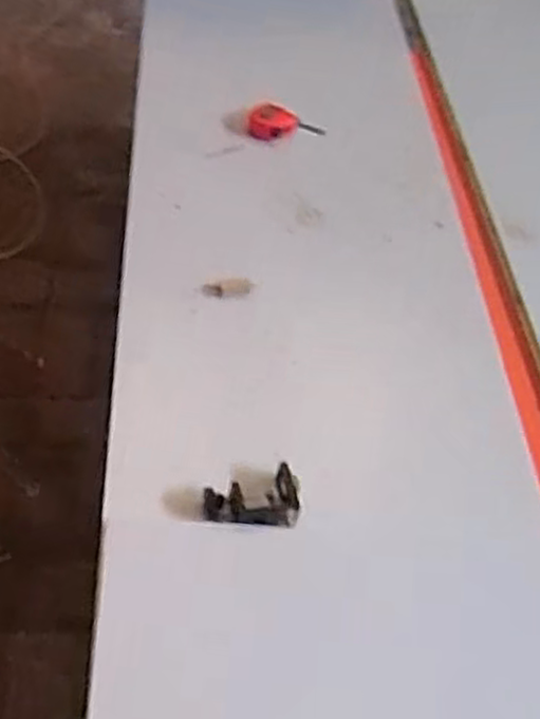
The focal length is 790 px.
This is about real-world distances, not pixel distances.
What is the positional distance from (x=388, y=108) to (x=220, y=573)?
3.688 ft

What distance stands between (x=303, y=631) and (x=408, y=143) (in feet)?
3.465

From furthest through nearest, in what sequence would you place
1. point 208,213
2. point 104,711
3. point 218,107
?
point 218,107
point 208,213
point 104,711

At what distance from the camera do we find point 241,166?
1.578 metres

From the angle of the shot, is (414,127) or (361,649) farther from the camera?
(414,127)

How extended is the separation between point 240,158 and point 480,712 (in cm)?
107.1

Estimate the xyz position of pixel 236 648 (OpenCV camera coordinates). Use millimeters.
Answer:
(-45, 371, 1018)

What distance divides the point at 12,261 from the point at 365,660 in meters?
1.302

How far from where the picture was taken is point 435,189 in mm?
1610

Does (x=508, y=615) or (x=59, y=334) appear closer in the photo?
(x=508, y=615)

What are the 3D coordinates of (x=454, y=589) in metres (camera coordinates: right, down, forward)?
(0.228, 0.287, 1.021)

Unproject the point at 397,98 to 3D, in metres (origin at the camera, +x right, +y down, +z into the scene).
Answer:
(0.272, -0.566, 1.749)

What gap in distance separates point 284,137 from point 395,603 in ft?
3.273

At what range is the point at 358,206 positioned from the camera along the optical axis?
1.593m

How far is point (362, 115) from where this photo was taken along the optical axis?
171.3 centimetres

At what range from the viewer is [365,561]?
3.374 feet

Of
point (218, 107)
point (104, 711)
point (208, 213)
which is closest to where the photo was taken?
point (104, 711)

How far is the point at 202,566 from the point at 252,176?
2.736 ft

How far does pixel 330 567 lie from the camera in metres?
1.028

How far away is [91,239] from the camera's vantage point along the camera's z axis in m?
2.191

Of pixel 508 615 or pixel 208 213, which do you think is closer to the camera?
pixel 508 615

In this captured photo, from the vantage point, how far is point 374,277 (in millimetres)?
1490

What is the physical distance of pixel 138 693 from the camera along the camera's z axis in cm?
99.1
